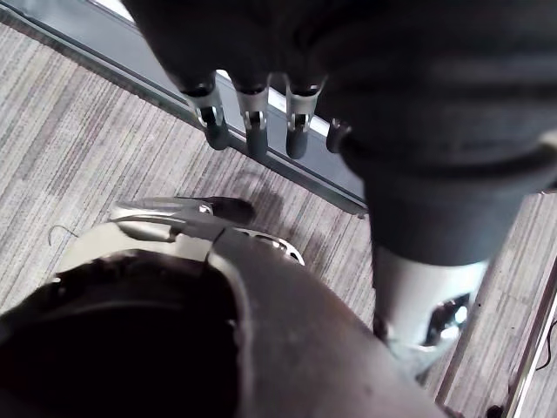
(1) Camera-to-floor located at (88, 131) range? I need it in cm. No need to be exact. Return JSON.
Solution: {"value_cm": 51}
(2) Camera-to-spot at (418, 353) range? I need it in cm. No need to be exact. Return JSON.
Solution: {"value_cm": 8}
(3) Camera-to-spot at (211, 48) range? I need it in cm. No need to be exact. Return JSON.
Solution: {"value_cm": 8}
(4) Camera-to-spot at (352, 199) range? I need it in cm. No need to be exact. Return JSON.
Solution: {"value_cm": 47}
